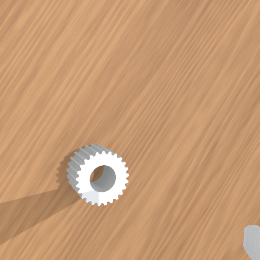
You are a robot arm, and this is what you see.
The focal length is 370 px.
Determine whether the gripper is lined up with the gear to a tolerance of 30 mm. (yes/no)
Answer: Yes.
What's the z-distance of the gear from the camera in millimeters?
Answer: 185
